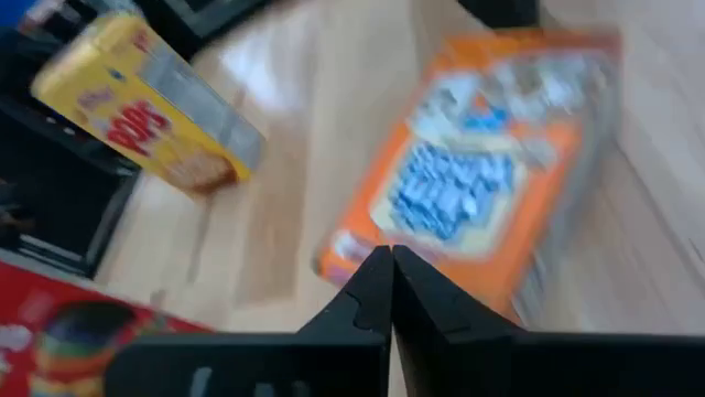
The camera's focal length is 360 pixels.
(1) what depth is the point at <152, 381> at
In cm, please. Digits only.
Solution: 3.4
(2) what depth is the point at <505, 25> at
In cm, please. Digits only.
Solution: 16.5
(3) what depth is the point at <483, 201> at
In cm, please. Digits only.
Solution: 12.1
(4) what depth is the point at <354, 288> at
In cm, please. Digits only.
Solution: 7.5
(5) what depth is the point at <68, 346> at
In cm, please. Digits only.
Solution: 14.4
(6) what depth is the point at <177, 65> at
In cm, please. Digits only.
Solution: 23.7
